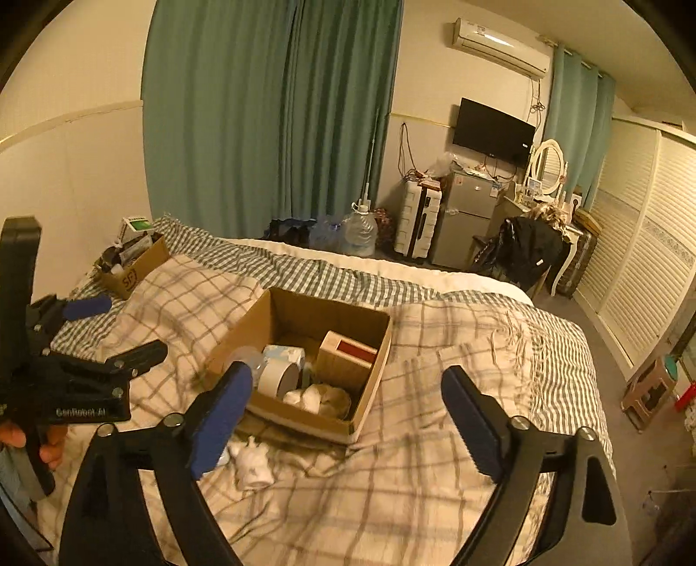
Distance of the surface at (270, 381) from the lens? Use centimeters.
around 35.2 cm
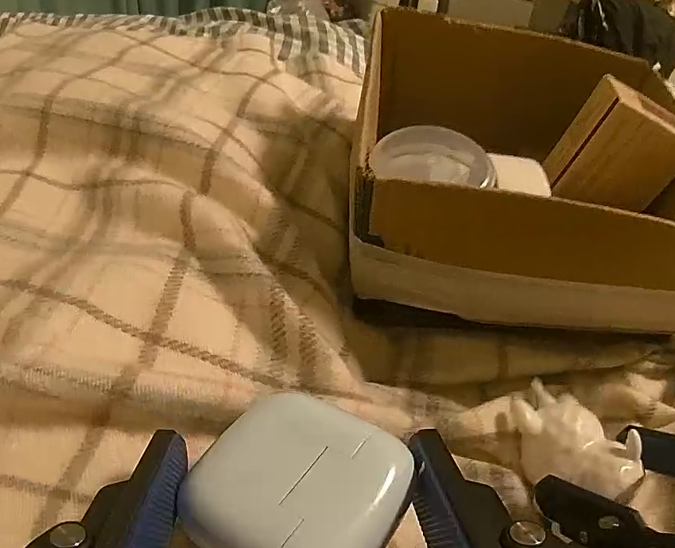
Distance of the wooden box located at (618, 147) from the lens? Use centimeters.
around 25.8 cm
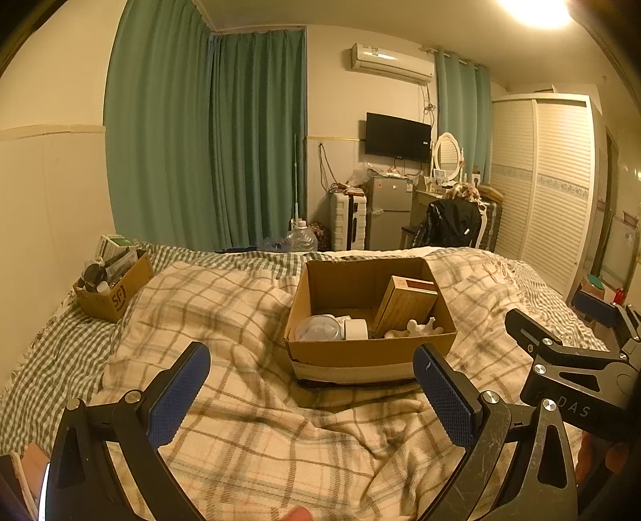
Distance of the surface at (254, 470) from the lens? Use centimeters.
around 16.1 cm
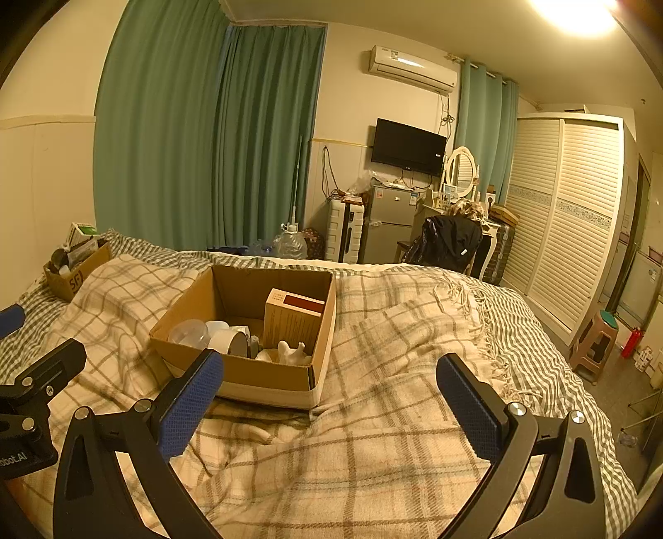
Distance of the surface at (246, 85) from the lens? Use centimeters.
around 183.6 cm
